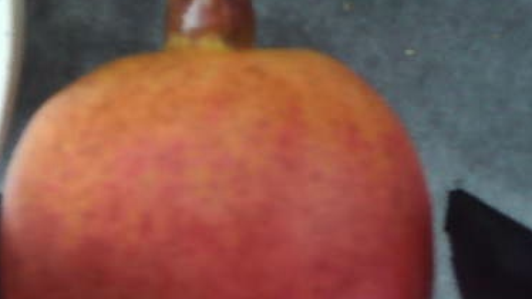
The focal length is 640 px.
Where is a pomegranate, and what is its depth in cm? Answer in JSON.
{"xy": [215, 218], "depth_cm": 8.2}
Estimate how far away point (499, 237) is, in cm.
10.4
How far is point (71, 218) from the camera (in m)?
0.085
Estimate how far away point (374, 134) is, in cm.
9.7
